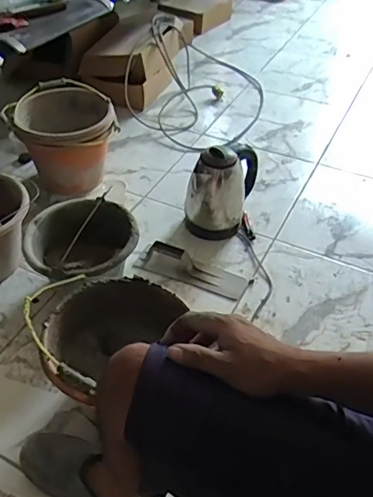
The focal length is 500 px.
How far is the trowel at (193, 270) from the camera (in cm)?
123.2
